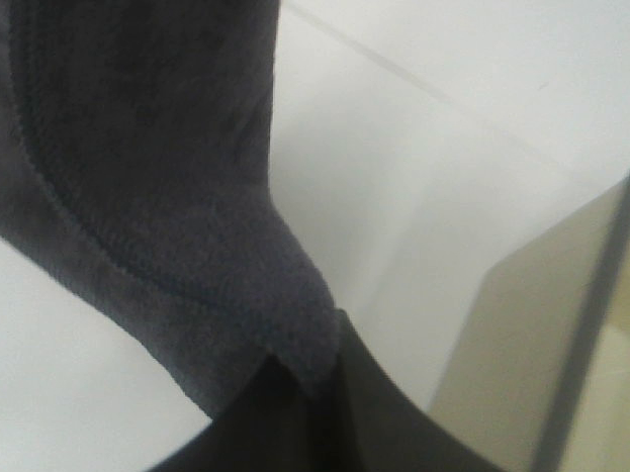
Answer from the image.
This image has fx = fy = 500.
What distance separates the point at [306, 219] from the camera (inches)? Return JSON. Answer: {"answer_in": 19.3}
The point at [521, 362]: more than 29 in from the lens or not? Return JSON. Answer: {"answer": false}
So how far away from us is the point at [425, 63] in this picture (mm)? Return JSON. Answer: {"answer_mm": 580}
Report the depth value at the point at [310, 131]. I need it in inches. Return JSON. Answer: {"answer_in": 20.5}
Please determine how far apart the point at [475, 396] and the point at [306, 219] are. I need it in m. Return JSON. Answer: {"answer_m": 0.214}
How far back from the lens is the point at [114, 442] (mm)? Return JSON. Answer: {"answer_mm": 396}
